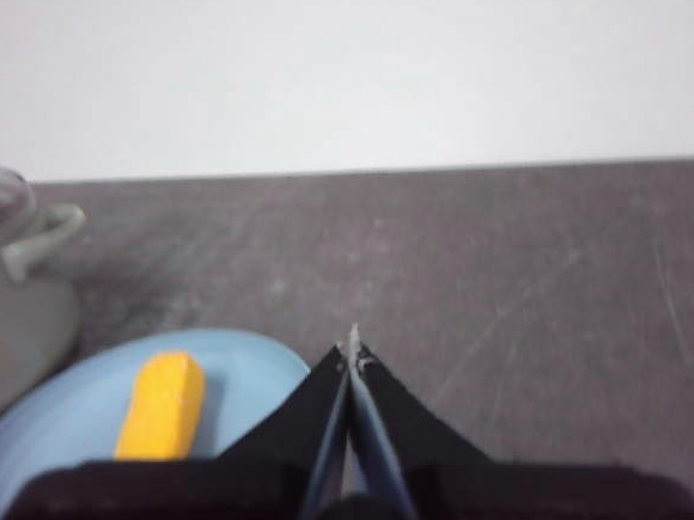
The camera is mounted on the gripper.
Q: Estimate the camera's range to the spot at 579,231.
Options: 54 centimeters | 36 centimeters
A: 54 centimeters
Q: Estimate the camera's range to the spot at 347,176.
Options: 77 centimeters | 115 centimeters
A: 77 centimeters
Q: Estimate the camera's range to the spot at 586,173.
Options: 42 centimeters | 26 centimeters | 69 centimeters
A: 69 centimeters
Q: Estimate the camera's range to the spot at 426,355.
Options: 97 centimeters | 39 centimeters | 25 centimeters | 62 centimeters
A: 39 centimeters
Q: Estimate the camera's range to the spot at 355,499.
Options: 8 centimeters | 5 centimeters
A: 8 centimeters
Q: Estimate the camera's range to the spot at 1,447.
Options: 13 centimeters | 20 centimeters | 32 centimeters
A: 32 centimeters
